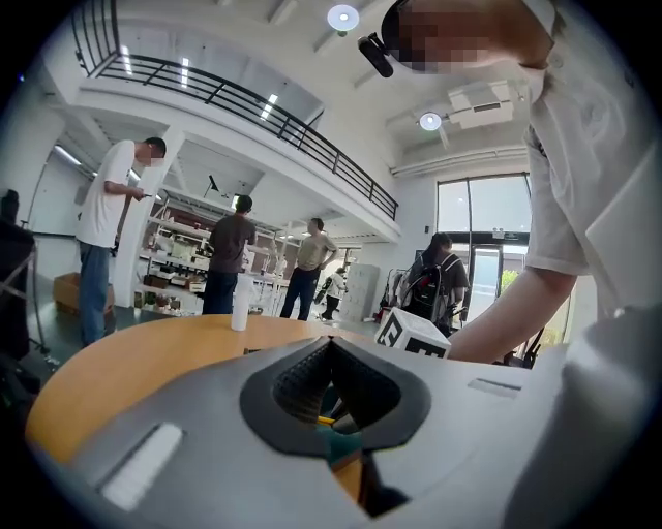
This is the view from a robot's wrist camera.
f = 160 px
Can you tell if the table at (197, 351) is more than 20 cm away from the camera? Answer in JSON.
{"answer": true}
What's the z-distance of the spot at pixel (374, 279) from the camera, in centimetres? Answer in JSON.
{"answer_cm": 467.3}
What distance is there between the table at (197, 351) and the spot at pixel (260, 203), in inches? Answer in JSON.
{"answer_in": 159.3}
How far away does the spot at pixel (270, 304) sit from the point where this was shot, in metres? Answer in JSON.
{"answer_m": 2.467}
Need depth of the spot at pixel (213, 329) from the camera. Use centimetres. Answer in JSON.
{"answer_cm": 41.9}
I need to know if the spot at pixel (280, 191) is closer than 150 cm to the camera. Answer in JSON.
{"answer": false}
